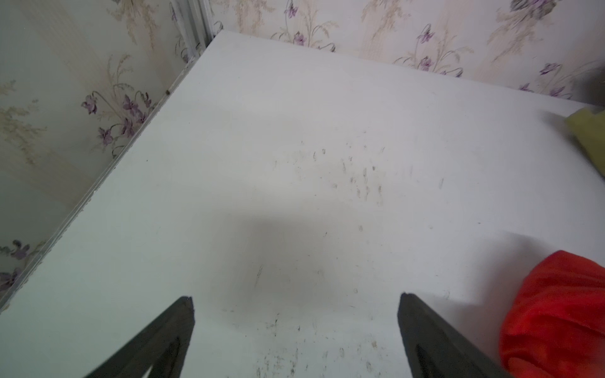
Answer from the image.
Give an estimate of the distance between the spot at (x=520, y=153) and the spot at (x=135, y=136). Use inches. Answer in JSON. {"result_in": 21.8}
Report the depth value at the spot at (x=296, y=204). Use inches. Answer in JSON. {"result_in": 9.0}
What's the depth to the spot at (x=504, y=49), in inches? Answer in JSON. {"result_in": 14.0}
